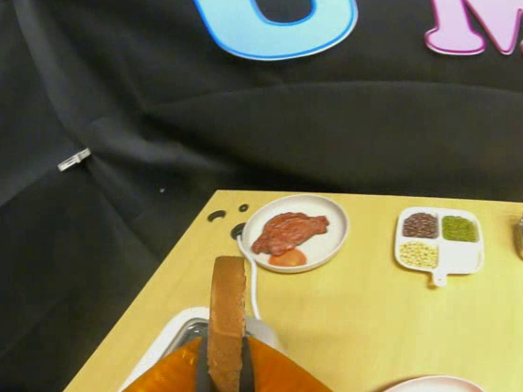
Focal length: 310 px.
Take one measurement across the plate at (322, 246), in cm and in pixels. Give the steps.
True size ≈ 21.1 cm
Opposite edges: (241, 233), (346, 233)
Size in pixels = 346 - 241 = 105 px
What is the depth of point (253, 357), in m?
0.12
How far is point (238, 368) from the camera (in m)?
0.11
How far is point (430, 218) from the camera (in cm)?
50.3
